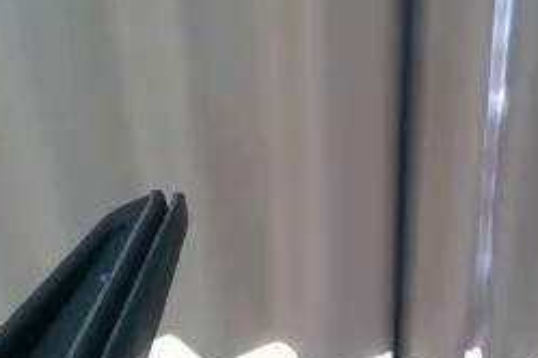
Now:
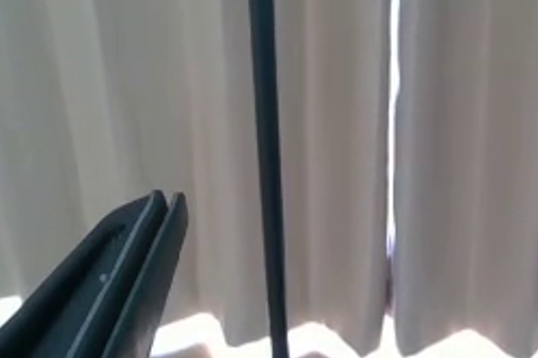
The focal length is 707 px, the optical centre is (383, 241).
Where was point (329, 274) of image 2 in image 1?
[415, 300]
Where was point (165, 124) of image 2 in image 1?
[243, 147]
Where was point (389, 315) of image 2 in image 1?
[476, 344]
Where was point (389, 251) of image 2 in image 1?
[482, 275]
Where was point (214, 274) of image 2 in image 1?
[291, 302]
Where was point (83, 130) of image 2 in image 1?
[153, 155]
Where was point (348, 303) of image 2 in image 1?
[434, 330]
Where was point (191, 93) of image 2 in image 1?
[274, 115]
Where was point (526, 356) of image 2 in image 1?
out of view
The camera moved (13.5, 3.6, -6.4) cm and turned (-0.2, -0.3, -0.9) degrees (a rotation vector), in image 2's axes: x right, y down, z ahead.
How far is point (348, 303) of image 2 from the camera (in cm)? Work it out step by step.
Same point in image 1: (434, 330)
Lens distortion: small
Corrected for the turn = (434, 330) rotated by (0.2, 0.3, 0.9) degrees = (436, 328)
Disparity in x = 436 - 348 = 88 px
Pixels from centre = 436 - 383 = 53 px
Depth = (focal length * move right - pixels from centre * move ahead) / disparity = (707 * 13.5 - 53 * (-6.4)) / 88 = (9544.5 - (-339.2)) / 88 = 9883.7 / 88 = 112.3 cm
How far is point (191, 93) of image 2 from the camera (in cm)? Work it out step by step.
Same point in image 1: (274, 115)
Lens distortion: small
Corrected for the turn = (274, 115) rotated by (0.2, 0.3, 0.9) degrees = (280, 111)
Disparity in x = 280 - 191 = 89 px
Pixels from centre = 280 - 383 = -103 px
Depth = (focal length * move right - pixels from centre * move ahead) / disparity = (707 * 13.5 - (-103) * (-6.4)) / 89 = (9544.5 - 659.2) / 89 = 8885.3 / 89 = 99.8 cm
